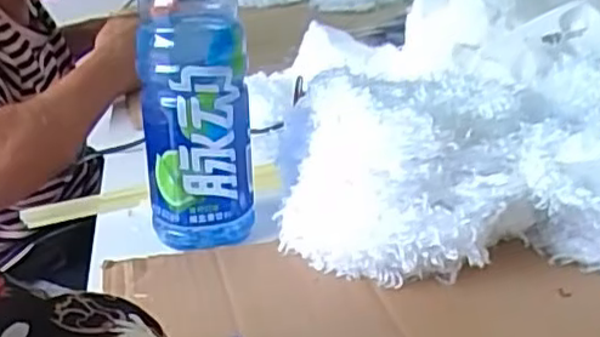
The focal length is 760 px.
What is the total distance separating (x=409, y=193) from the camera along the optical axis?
17.36 inches

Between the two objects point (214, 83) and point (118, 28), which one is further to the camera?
point (118, 28)

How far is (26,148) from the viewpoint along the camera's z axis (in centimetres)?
72.3

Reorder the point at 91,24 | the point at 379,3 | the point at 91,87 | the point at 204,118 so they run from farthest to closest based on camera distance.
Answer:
1. the point at 379,3
2. the point at 91,24
3. the point at 91,87
4. the point at 204,118

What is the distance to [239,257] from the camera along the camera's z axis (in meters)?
0.50

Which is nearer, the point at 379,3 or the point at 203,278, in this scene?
the point at 203,278

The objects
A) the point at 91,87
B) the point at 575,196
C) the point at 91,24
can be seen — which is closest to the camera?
the point at 575,196

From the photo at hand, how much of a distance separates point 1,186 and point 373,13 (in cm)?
83.6

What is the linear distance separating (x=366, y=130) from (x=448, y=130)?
0.155 ft

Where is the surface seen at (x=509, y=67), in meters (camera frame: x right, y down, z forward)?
(0.176, -0.086, 0.690)

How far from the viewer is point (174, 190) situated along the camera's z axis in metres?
0.50

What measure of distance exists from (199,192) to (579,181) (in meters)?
0.23

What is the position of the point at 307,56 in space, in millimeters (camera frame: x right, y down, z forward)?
(6, -127, 881)

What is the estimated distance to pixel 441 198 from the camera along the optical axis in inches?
17.81

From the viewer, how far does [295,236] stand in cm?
46.9

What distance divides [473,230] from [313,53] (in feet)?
1.57

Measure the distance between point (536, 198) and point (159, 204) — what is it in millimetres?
235

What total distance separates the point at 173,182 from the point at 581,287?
0.830 feet

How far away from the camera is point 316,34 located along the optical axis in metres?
0.88

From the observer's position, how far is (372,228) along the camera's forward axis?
43.5cm

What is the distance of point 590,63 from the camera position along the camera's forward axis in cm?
58.9

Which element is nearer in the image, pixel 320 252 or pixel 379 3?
pixel 320 252

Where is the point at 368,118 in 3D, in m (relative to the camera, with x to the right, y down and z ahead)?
(0.038, -0.029, 0.457)
